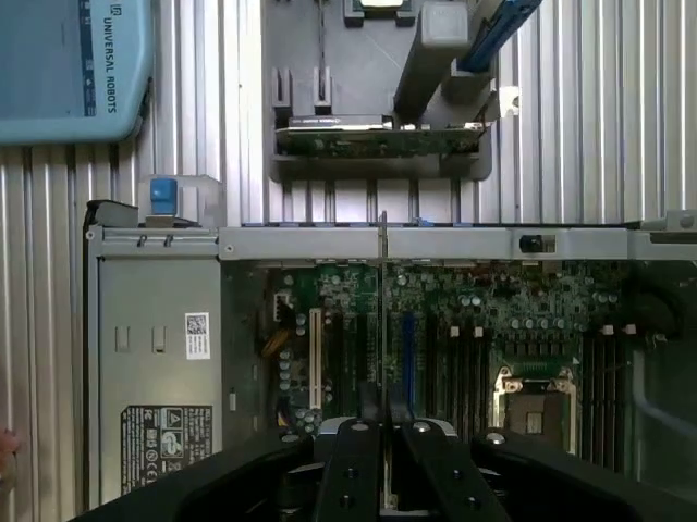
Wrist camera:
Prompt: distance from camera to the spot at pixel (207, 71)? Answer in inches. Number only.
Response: 15.7

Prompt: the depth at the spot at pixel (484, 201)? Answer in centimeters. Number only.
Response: 40.6

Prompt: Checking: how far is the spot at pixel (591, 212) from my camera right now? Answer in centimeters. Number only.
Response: 40.7

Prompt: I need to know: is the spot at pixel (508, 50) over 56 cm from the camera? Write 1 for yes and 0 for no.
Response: 0

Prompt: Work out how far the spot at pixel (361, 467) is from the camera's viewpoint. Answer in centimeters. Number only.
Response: 8.8

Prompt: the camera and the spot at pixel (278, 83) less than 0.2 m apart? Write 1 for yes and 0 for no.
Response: 0

